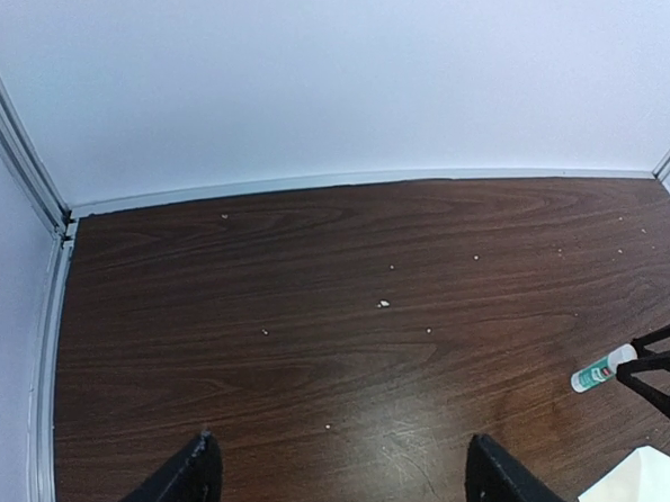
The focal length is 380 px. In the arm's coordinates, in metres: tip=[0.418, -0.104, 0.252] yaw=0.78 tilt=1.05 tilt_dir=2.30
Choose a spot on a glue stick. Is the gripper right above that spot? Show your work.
Glue stick: at (604, 369)
Going straight down, the gripper lands at: (315, 483)
Gap right in the image ~ 0.289 m
Gap up in the image ~ 0.084 m
Image right, in the arm's axes = (cos(yaw), sin(yaw)) = (cos(0.78), sin(0.78)) = (0.711, 0.703)
Image up, in the arm's axes = (-sin(yaw), cos(yaw)) = (-0.703, 0.711)
Move = gap right * image right + gap up * image up = 0.289 * (0.711, 0.703) + 0.084 * (-0.703, 0.711) = (0.146, 0.263) m
Target = tip + move = (0.418, -0.104) + (0.146, 0.263) = (0.564, 0.159) m
Length of the move = sqrt(0.146**2 + 0.263**2) = 0.301 m
Lined up (within 0.02 m)? 0.301 >= 0.02, so no
